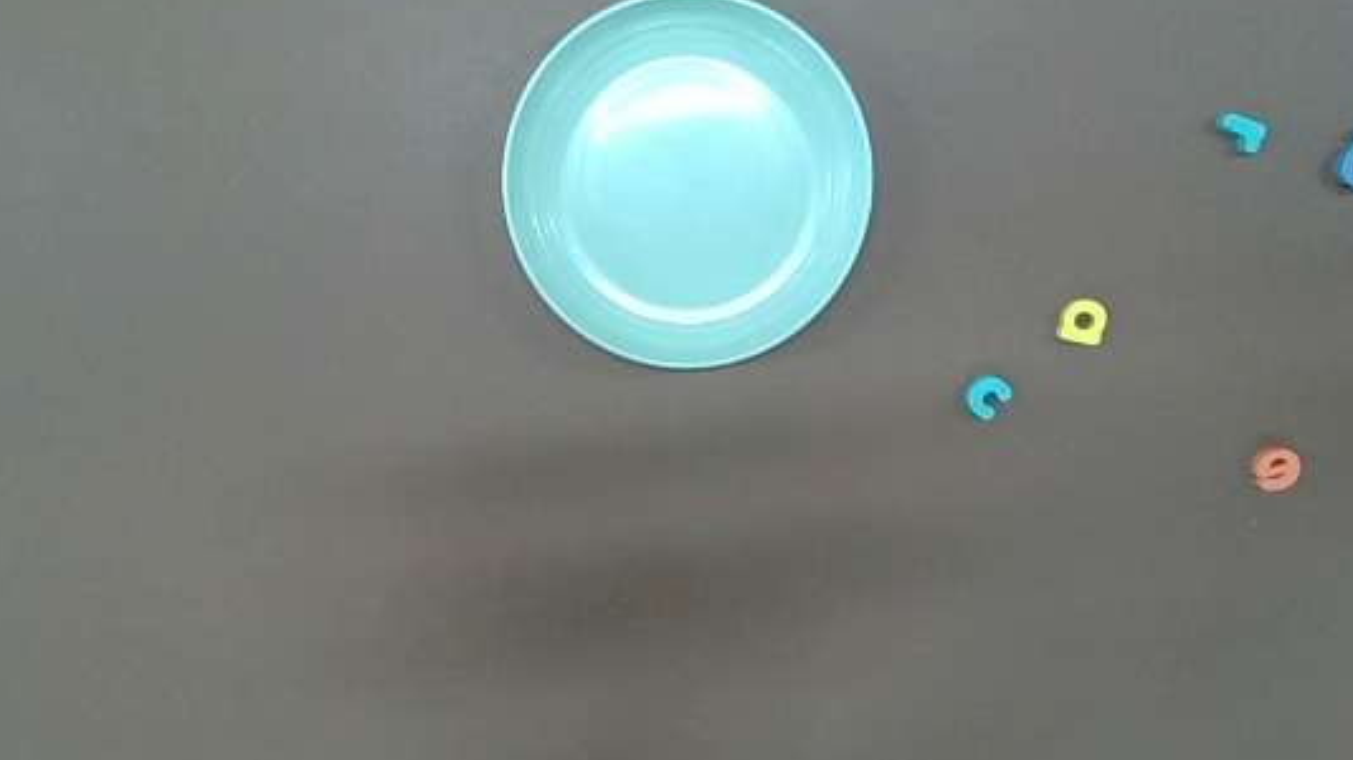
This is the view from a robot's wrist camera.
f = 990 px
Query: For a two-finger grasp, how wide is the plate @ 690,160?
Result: Around 197 mm.
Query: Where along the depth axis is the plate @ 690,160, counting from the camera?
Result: Around 537 mm.
